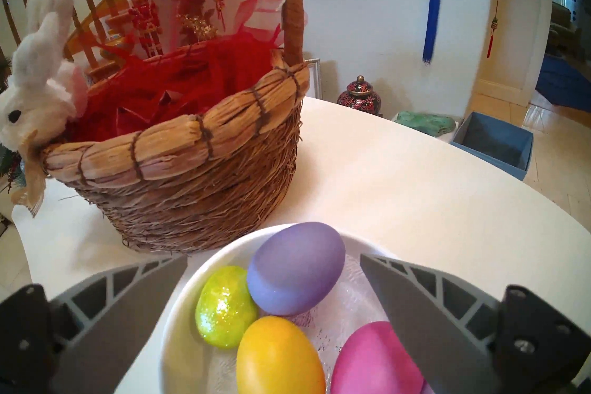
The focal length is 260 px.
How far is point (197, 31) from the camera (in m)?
1.047
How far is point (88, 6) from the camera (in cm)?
99.6
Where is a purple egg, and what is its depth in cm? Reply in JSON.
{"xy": [295, 267], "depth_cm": 11.8}
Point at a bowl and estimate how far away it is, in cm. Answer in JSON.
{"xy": [185, 354], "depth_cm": 12.5}
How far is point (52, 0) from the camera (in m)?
0.149
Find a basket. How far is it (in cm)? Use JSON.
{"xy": [185, 184], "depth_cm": 15.8}
